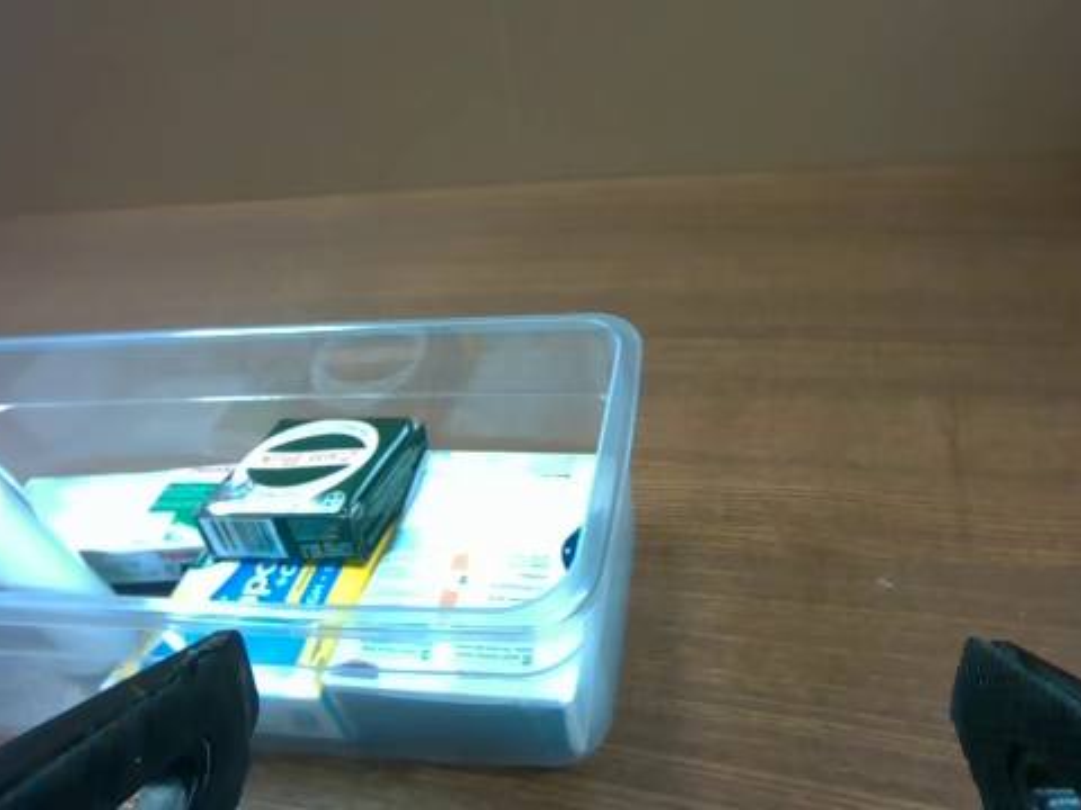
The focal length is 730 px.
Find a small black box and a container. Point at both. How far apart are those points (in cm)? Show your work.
Small black box: at (307, 502), depth ≈ 26.2 cm
Container: at (138, 401), depth ≈ 32.1 cm
Offset in the image plane ≈ 10.7 cm
Depth offset = 32.1 - 26.2 = 5.9 cm
Straight-line distance = √(offset in the image plane² + depth offset²) = √(10.7² + 5.9²) = 12.2 cm
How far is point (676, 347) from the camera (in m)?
0.42
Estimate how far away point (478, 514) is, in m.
0.27
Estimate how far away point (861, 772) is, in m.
0.23
